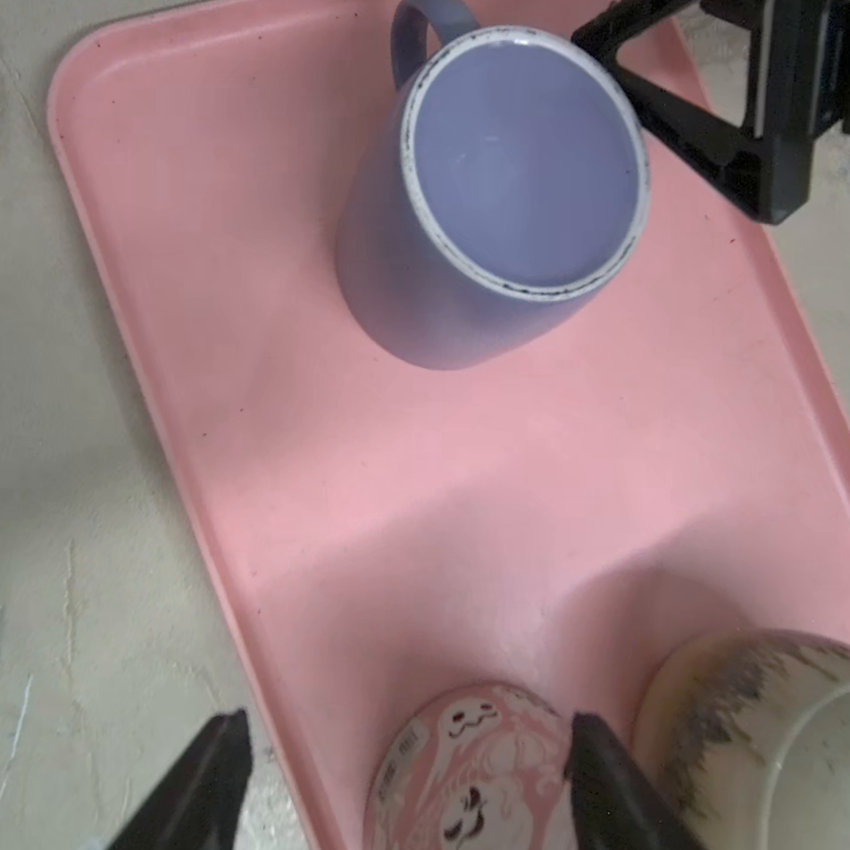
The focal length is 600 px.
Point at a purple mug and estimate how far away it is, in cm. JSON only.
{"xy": [498, 208], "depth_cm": 17.3}
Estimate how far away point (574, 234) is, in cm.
16.9
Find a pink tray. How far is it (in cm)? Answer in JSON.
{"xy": [605, 495], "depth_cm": 24.8}
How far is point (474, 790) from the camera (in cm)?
16.5
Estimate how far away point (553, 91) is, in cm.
17.3
